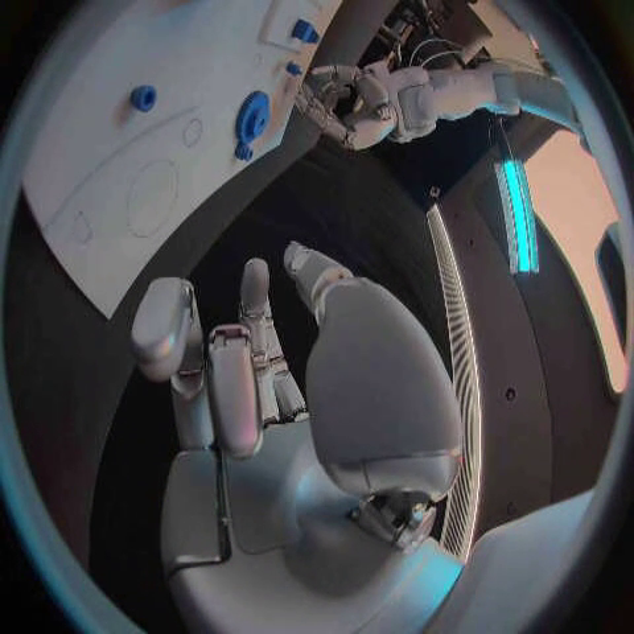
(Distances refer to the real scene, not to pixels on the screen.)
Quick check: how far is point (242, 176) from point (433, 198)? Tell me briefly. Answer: From point (242, 176) to point (433, 198) it is 3.06 m.
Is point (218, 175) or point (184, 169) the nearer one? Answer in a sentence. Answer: Measured from the camera, the closer of point (218, 175) and point (184, 169) is point (184, 169).
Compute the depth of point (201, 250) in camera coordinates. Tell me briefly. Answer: Measured from the camera, point (201, 250) is 0.27 m away.
